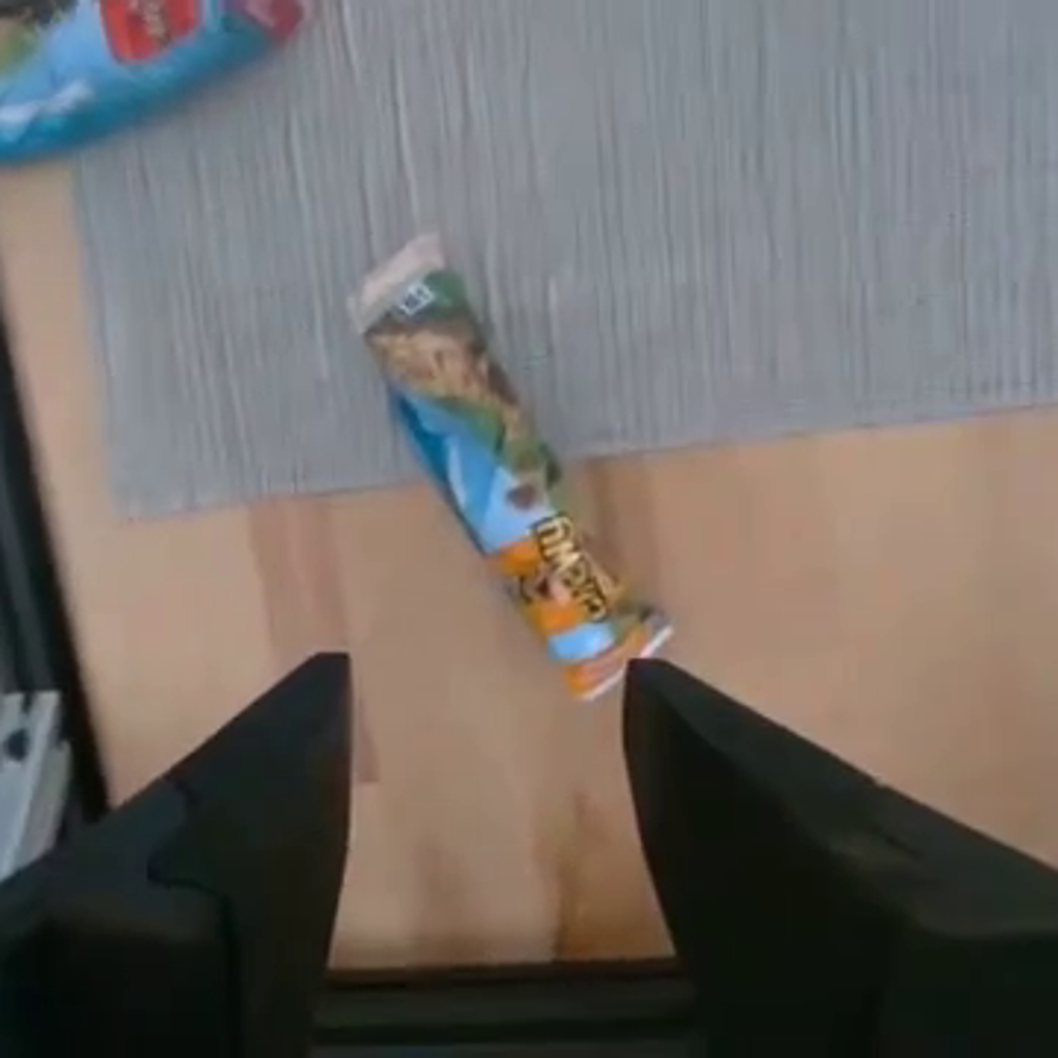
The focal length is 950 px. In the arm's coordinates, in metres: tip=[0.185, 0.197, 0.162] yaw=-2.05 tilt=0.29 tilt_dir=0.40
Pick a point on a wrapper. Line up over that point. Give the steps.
Wrapper: at (486, 456)
Going straight down, the gripper lands at: (570, 499)
Gap right in the picture ≈ -0.023 m
Gap up in the picture ≈ 0.011 m
Picture right, in the arm's axes = (cos(yaw), sin(yaw)) = (cos(-2.05), sin(-2.05)) = (-0.461, -0.887)
Picture up, in the arm's axes = (-sin(yaw), cos(yaw)) = (0.887, -0.461)
Move = gap right * picture right + gap up * picture up = -0.023 * (-0.461, -0.887) + 0.011 * (0.887, -0.461) = (0.020, 0.015) m
Goal = tip + move = (0.185, 0.197) + (0.020, 0.015) = (0.205, 0.212) m
Distance to move = sqrt(0.020^2 + 0.015^2) = 0.025 m
Lined up before moving (within 0.02 m)? 0.025 >= 0.02, so no
